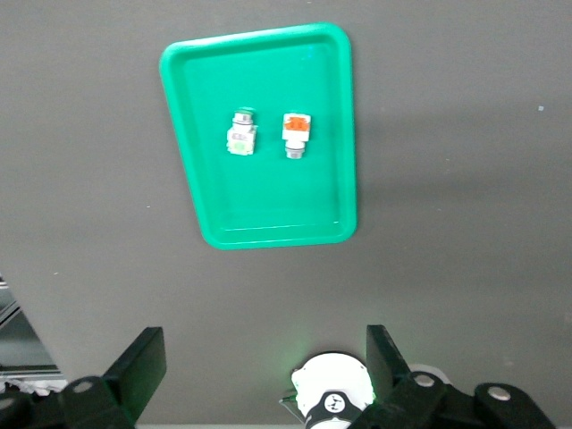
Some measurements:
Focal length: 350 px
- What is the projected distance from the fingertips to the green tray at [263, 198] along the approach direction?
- 0.441 m
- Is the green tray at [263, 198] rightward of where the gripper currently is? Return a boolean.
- False
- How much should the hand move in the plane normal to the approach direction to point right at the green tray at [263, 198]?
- 0.034 m to the left / 0.057 m up
